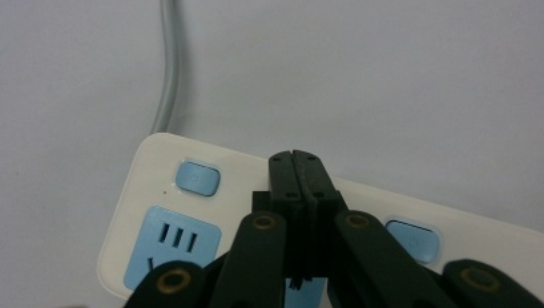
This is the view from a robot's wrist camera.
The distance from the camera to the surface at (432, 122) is 13.9 centimeters.
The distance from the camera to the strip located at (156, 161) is 12.2 centimeters.
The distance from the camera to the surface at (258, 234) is 6.7 centimeters.
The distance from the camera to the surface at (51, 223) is 15.5 centimeters.
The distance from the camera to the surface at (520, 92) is 13.6 centimeters.
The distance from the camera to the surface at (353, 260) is 6.1 centimeters.
